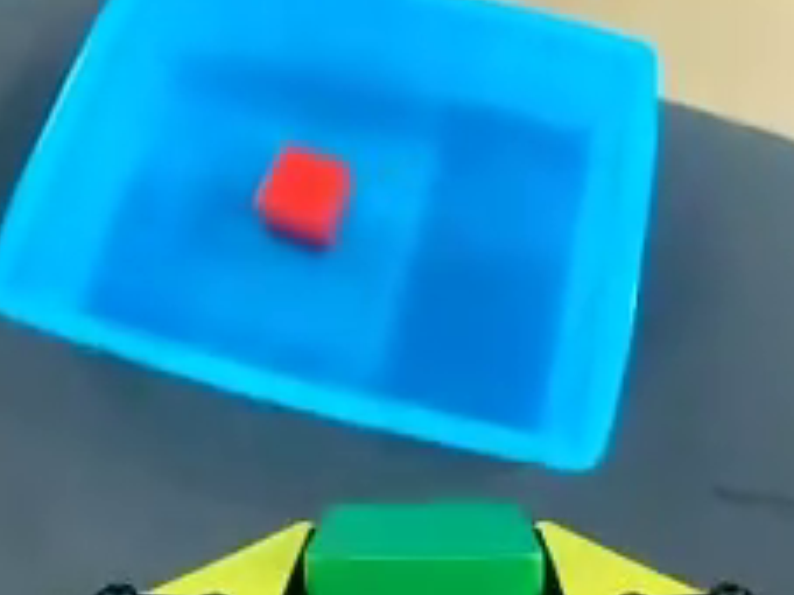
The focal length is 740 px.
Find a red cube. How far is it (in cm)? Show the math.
Pixel: (306, 187)
Endpoints: (285, 236), (325, 154)
Size in the image = sqrt((325 - 285)^2 + (236 - 154)^2) = 91 px
Actual size ≈ 3.7 cm
Depth = focal length * actual size / size in the image = 740 * 3.7 / 91 = 30.1 cm
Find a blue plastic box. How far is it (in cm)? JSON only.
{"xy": [463, 320], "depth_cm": 31.2}
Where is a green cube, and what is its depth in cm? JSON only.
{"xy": [424, 589], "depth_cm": 9.8}
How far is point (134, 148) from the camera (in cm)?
31.5
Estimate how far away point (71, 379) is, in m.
0.292
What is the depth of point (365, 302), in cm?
31.0
